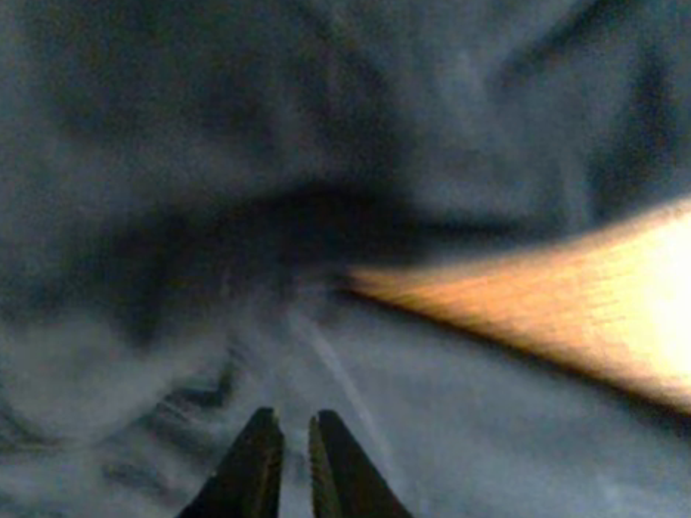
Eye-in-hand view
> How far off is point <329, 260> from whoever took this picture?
11.5 cm
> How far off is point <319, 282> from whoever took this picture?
11.9 cm
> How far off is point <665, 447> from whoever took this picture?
11.1 cm
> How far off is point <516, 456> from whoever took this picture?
12.5 cm
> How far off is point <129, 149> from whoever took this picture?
11.6 cm
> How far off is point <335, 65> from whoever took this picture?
9.3 cm
